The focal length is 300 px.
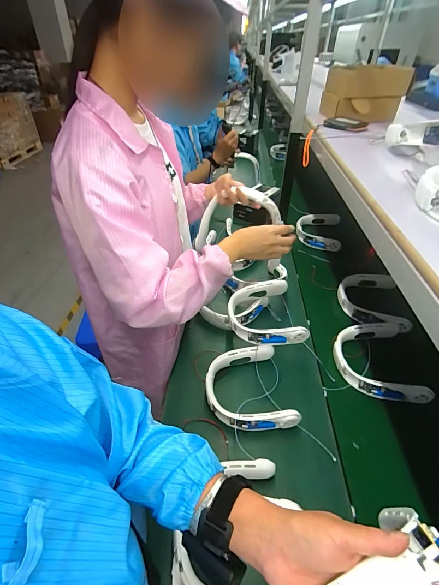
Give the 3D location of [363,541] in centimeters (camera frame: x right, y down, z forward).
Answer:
(12.3, 21.6, 27.2)

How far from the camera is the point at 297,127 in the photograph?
45.04 inches

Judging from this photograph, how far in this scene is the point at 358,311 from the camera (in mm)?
1001

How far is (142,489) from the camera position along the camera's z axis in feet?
1.145

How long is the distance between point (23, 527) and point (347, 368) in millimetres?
795

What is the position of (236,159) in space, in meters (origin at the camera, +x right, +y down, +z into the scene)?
(0.085, -0.735, 1.692)

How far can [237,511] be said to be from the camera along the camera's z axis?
0.316 metres

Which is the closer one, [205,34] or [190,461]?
[190,461]

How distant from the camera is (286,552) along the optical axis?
28.2cm

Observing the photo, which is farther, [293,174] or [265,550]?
[293,174]

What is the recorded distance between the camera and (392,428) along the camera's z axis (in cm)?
73.5

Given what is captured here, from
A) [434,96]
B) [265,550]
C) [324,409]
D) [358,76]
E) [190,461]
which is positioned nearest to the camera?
[265,550]

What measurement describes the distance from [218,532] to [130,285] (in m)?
0.359

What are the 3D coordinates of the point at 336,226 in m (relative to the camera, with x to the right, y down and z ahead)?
(0.534, -0.305, 1.449)

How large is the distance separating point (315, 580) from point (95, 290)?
1.895 ft

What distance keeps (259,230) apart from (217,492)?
47.9 cm

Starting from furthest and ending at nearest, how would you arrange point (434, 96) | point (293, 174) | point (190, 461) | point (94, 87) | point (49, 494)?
1. point (293, 174)
2. point (434, 96)
3. point (94, 87)
4. point (190, 461)
5. point (49, 494)

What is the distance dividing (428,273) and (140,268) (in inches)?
16.25

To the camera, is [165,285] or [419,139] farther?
[419,139]

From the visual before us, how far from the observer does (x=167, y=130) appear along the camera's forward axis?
671 millimetres

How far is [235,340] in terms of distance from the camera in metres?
0.943

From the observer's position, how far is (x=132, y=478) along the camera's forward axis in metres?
0.349

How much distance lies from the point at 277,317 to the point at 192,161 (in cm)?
101.3
